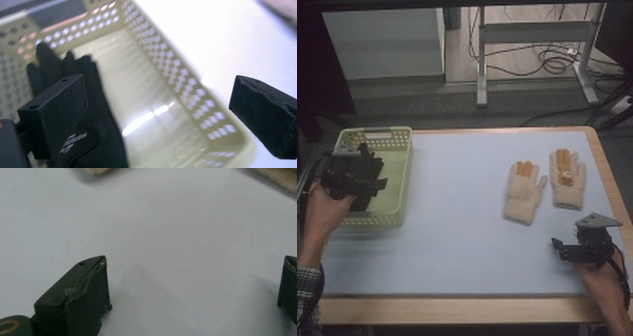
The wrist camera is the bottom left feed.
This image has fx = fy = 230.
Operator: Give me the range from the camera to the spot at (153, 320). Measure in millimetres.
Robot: around 105 millimetres
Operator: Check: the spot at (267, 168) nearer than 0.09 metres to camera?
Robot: no
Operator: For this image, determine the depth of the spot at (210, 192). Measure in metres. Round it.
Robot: around 0.14 metres
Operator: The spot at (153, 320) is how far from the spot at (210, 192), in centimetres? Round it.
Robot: around 8 centimetres
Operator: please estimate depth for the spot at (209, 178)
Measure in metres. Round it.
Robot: around 0.14 metres
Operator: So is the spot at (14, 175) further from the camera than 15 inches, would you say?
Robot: no
